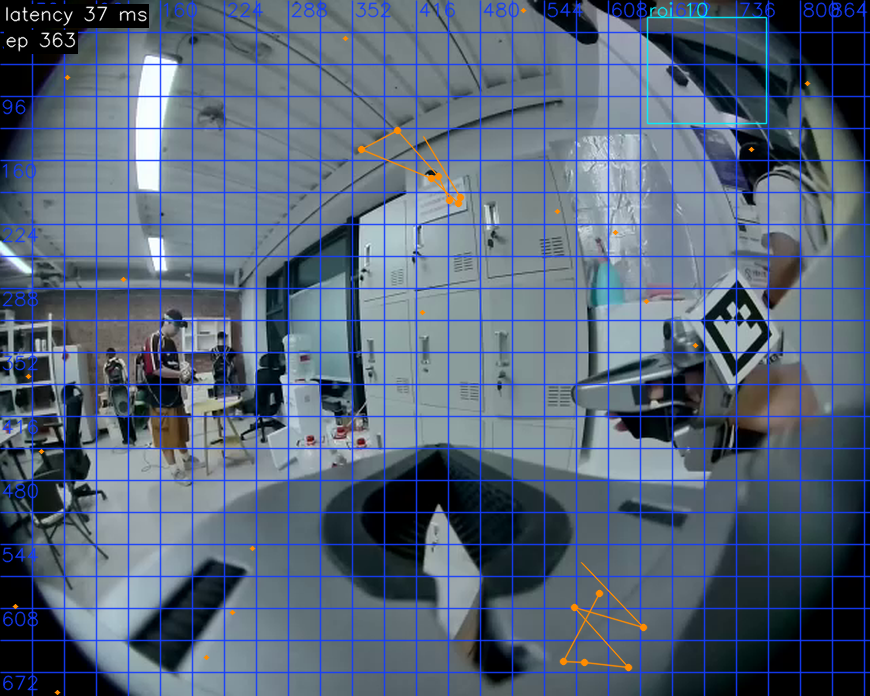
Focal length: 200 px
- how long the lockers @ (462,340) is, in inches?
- 16.1 inches
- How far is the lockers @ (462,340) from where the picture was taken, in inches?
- 27.5 inches
